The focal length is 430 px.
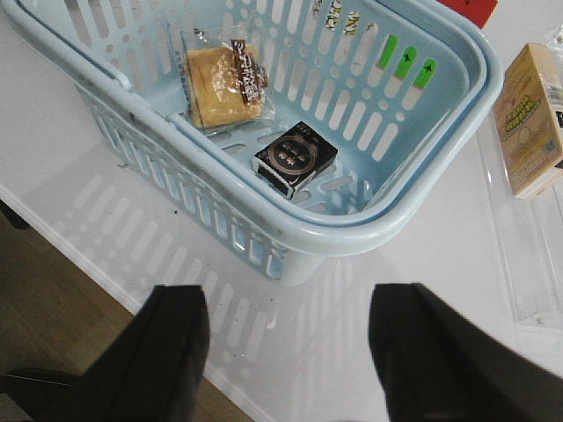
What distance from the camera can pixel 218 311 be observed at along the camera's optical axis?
0.381 m

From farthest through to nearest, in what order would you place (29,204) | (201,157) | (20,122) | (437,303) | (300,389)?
(20,122)
(29,204)
(300,389)
(201,157)
(437,303)

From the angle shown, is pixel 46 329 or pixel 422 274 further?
pixel 46 329

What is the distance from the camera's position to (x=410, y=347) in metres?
0.087

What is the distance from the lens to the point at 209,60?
422mm

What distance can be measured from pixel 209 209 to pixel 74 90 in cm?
24.8

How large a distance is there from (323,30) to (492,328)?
0.316 meters

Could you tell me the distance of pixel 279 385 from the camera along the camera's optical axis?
0.359 meters

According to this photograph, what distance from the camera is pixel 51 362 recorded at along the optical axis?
1092 mm

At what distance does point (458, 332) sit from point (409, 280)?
13.87 inches

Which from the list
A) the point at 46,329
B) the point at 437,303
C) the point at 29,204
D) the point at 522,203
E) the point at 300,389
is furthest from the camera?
the point at 46,329

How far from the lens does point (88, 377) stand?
0.261 feet

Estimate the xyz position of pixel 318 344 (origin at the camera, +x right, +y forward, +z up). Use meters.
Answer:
(0.035, 0.379, -0.125)

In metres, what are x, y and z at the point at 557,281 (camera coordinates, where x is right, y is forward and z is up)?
(0.281, 0.441, -0.082)

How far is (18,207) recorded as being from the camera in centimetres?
40.6

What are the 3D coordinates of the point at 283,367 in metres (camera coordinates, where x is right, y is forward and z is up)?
(0.004, 0.366, -0.140)

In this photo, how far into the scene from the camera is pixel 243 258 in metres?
0.397

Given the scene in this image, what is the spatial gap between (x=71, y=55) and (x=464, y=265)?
1.269 ft

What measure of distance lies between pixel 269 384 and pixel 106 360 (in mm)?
301

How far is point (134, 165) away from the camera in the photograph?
1.389ft

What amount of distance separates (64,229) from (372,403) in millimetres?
312

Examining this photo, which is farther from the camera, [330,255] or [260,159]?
[260,159]

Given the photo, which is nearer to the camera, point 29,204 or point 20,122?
point 29,204
